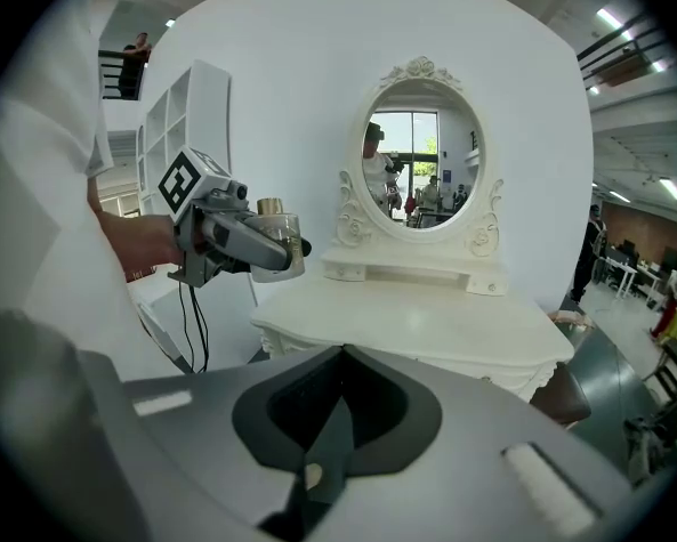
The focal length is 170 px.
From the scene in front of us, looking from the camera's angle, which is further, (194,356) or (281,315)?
(194,356)

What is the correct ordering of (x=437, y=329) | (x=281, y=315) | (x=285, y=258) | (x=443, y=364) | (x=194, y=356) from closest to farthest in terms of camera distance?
1. (x=285, y=258)
2. (x=443, y=364)
3. (x=437, y=329)
4. (x=281, y=315)
5. (x=194, y=356)

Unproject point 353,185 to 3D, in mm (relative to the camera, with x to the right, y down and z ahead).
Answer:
(55, -325, 611)

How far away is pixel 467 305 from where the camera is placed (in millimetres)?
475

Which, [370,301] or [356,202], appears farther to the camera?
[356,202]

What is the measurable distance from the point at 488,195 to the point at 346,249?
593 millimetres

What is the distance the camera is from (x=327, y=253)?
689 millimetres

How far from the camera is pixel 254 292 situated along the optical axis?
3.665ft

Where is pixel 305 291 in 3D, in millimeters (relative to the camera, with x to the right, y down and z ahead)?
(-118, 73, 609)

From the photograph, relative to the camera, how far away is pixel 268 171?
0.734 m

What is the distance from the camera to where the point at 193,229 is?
150 mm

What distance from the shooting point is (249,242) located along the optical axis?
15.4 cm

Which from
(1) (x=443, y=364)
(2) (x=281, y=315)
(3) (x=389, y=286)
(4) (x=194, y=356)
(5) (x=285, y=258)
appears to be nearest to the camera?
(5) (x=285, y=258)

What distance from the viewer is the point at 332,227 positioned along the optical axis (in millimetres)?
737

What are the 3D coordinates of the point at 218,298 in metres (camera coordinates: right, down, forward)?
(-0.671, 0.155, 0.860)

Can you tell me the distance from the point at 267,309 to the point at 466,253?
2.475ft

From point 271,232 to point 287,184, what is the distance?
0.688 m

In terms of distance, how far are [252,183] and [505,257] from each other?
122.6 centimetres

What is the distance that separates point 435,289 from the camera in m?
0.578

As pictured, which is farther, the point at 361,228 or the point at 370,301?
the point at 361,228

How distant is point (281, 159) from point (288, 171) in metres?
0.073

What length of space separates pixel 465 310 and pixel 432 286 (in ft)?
0.524

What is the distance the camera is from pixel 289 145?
65.2cm
